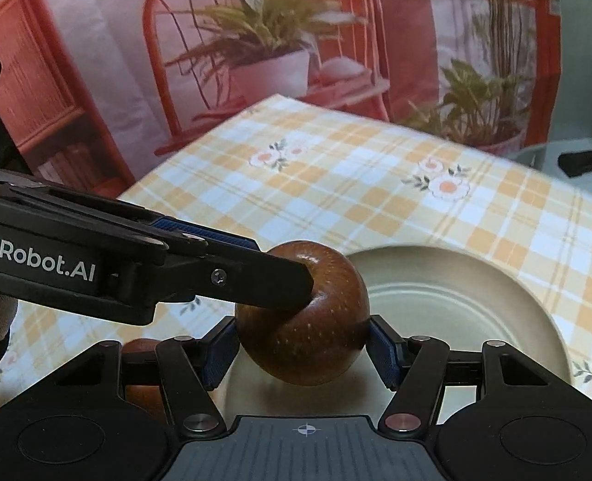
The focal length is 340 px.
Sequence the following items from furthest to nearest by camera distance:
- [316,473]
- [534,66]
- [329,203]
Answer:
[534,66] > [329,203] > [316,473]

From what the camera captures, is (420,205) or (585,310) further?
(420,205)

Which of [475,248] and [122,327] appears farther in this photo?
[122,327]

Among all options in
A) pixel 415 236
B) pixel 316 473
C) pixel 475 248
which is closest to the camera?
pixel 316 473

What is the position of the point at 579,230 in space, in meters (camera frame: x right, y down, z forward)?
(0.243, -0.009, 0.221)

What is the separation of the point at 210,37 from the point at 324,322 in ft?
1.77

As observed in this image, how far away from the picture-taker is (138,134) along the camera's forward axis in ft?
1.88

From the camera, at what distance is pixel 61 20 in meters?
0.38

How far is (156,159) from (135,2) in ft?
1.00

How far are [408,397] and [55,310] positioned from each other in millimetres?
372

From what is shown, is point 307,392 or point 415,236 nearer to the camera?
point 307,392

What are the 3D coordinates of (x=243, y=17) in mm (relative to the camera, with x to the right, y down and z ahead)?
(-87, -365, 474)

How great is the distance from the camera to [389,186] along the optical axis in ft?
1.03

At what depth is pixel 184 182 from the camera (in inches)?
15.99

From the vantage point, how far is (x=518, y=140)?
723 millimetres

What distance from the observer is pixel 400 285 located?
220 millimetres

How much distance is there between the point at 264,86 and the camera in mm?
564

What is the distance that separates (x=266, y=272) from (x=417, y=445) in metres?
0.07

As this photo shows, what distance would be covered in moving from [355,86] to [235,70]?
22.4cm

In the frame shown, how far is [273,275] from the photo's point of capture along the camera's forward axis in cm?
11.3

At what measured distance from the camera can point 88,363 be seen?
0.233ft

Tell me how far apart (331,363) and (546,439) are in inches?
3.55

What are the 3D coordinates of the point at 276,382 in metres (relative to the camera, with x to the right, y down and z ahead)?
(-0.012, 0.086, 0.195)
